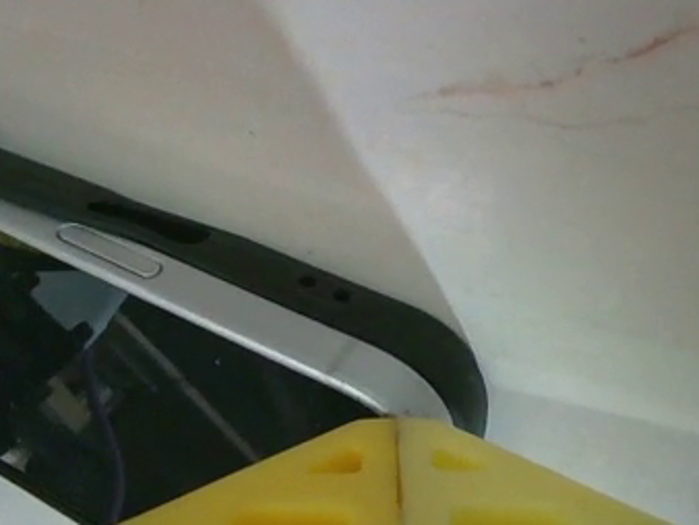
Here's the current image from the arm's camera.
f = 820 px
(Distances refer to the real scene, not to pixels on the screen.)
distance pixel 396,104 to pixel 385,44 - 0.3 in
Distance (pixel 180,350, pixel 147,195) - 0.9 in
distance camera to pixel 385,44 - 3.5 in
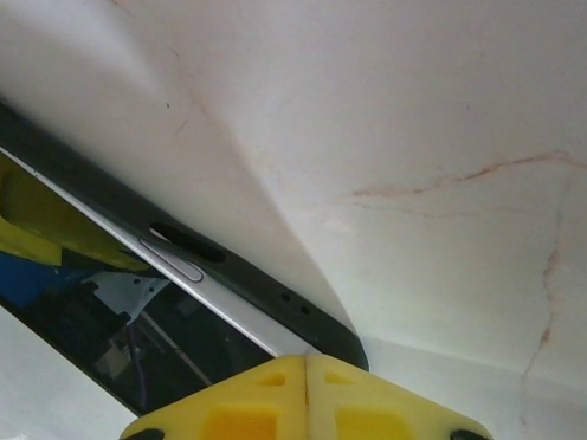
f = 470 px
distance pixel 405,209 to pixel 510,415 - 2.0 in
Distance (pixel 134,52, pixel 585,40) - 3.2 in
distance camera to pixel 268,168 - 3.7 in
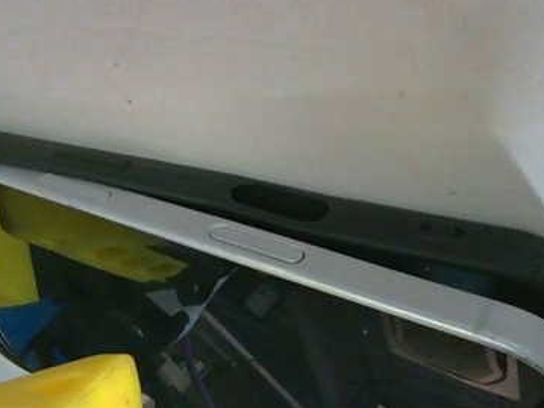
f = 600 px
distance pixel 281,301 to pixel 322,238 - 0.5 in
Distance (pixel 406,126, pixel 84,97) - 2.6 in
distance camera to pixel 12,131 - 5.5 in
